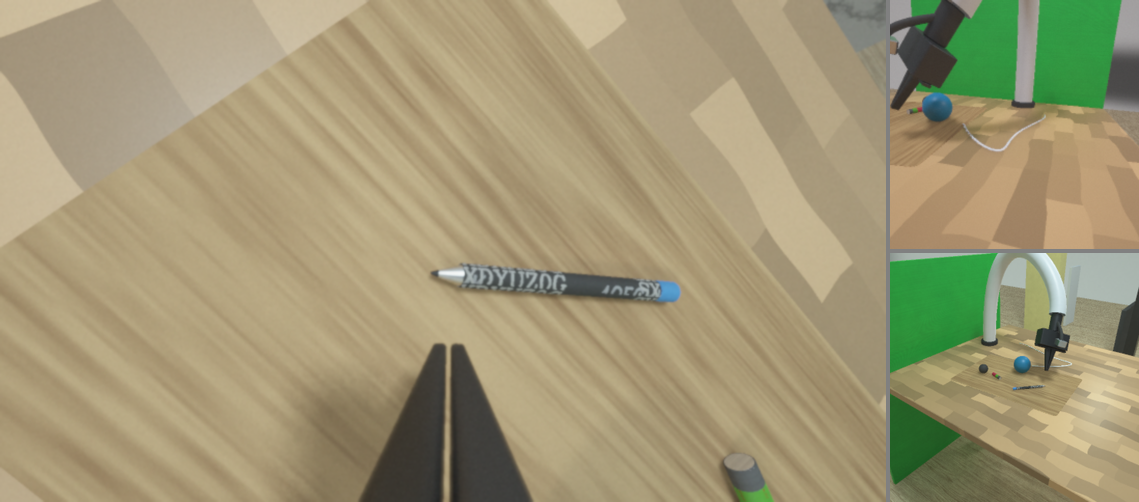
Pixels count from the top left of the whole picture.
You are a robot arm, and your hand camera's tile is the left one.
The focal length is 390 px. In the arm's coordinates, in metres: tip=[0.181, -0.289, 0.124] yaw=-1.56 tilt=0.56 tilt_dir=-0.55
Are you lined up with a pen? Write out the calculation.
Pen: pixel (556, 283)
Going straight down, the gripper lands at: (406, 346)
Offset right in the image ≈ 0.066 m
Offset up in the image ≈ 0.028 m
Image right, in the arm's axes = (cos(yaw), sin(yaw)) = (cos(-1.56), sin(-1.56)) = (0.011, -1.000)
Image up, in the arm's axes = (-sin(yaw), cos(yaw)) = (1.000, 0.011)
Move = offset right × image right + offset up × image up = 0.066 × (0.011, -1.000) + 0.028 × (1.000, 0.011) = (0.029, -0.066) m
New position = tip + move = (0.181, -0.289) + (0.029, -0.066) = (0.210, -0.355) m
Length of the move = √(0.029² + (-0.066)²) = 0.072 m
Lined up (within 0.02 m)? 0.072 ≥ 0.02, so no
